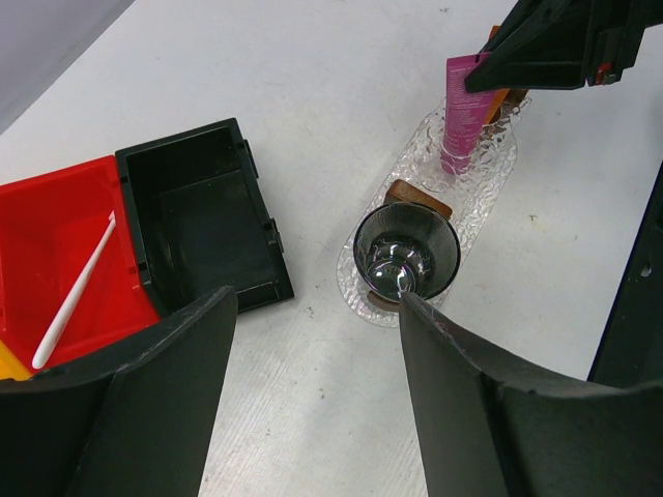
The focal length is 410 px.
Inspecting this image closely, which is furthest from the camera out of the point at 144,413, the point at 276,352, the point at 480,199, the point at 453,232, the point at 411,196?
the point at 480,199

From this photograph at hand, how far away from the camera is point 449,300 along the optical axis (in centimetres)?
41.5

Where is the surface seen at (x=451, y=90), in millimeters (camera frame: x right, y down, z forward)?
(97, -130, 323)

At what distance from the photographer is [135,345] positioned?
9.2 centimetres

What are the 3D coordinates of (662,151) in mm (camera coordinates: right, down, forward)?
(392, -120, 474)

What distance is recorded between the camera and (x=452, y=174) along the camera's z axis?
426 millimetres

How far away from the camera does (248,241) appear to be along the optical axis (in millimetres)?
436

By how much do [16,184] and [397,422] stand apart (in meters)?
0.418

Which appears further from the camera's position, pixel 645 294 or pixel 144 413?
pixel 645 294

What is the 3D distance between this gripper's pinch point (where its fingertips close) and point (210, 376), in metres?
0.046

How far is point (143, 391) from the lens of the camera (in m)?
0.079

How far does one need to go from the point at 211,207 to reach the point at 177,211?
0.038 m

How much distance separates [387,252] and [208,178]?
0.222 meters

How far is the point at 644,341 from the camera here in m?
0.401

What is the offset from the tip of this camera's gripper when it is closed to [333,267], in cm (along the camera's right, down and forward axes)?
(0.9, -0.2, 27.8)

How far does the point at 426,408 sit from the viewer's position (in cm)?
10.7

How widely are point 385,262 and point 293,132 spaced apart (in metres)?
0.208

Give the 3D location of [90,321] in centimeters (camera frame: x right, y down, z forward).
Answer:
(-23.9, 6.8, 40.3)

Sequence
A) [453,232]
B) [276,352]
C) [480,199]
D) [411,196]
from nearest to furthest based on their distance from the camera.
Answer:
[453,232], [411,196], [276,352], [480,199]

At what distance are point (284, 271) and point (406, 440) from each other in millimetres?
192

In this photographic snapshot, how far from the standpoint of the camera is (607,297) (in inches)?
16.40

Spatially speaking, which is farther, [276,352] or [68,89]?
[68,89]

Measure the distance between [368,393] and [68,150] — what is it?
439mm

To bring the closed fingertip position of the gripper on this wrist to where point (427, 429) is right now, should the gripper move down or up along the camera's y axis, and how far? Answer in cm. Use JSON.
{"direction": "down", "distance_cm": 2.9}

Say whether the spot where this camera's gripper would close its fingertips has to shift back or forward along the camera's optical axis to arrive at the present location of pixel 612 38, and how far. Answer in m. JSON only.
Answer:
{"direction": "forward", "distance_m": 0.096}

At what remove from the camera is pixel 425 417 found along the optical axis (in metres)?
0.109

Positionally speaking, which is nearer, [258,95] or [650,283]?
[650,283]
